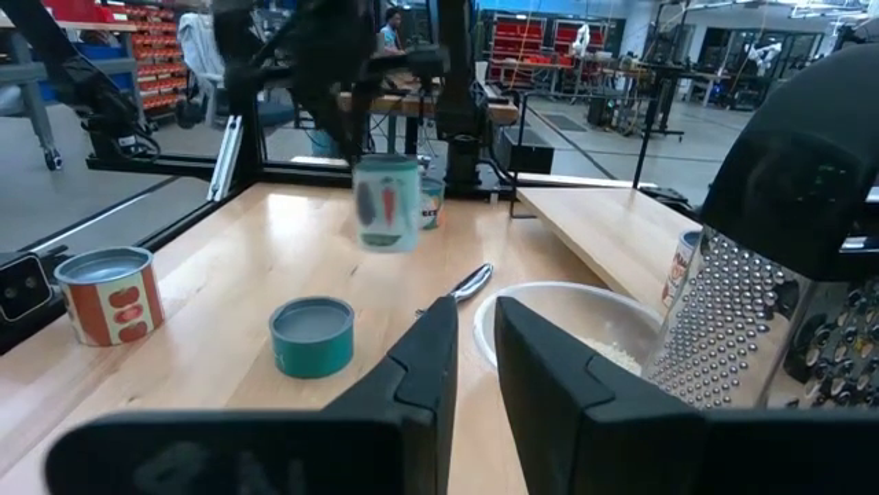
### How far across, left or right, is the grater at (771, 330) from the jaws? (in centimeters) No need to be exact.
12cm right.

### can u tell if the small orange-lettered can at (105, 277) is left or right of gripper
Left.

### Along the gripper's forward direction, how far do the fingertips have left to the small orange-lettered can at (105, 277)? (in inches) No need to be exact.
9in.

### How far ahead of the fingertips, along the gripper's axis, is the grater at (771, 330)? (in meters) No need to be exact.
0.05m.

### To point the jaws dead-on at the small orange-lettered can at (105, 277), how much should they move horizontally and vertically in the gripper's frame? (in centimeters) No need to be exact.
27cm left; 9cm down.

